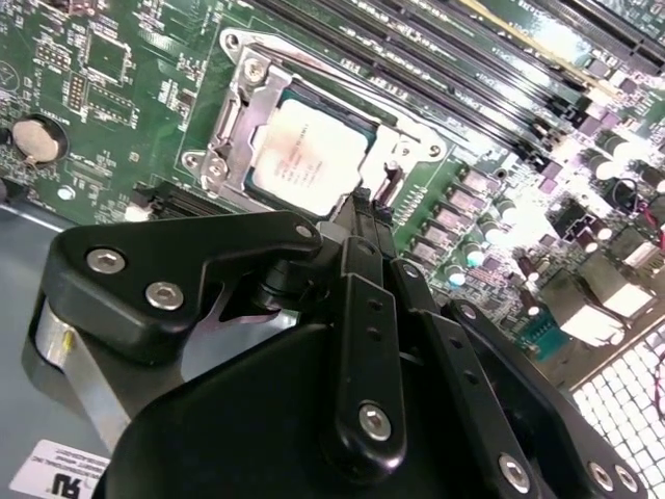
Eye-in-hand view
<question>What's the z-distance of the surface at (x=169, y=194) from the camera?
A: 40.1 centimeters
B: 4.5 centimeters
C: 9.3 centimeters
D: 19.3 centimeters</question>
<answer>D</answer>
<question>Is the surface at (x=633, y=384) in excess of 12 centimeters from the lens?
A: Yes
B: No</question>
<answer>A</answer>
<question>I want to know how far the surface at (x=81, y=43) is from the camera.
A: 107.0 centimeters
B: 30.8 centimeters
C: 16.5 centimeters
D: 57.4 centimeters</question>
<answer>C</answer>
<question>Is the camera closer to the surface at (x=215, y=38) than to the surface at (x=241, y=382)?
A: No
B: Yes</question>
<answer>A</answer>
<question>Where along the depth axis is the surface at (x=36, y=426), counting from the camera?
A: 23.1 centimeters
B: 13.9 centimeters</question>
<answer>B</answer>
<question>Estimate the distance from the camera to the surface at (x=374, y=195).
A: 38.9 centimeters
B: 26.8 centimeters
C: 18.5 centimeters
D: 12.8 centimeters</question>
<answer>C</answer>
